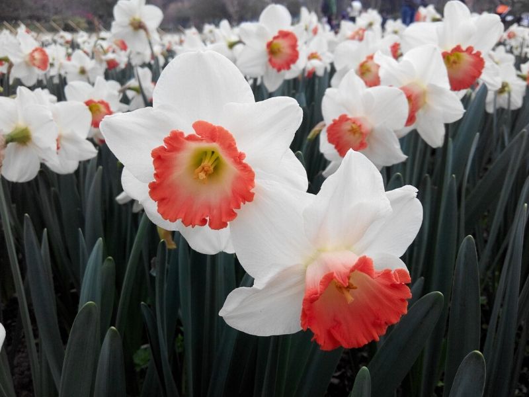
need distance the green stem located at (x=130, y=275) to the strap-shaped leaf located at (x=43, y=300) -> Roughly 2.0 in
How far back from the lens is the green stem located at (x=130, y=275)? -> Roughly 17.8 in
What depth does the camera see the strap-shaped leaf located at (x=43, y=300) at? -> Roughly 16.8 in
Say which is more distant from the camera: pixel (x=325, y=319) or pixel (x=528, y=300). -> Pixel (x=528, y=300)
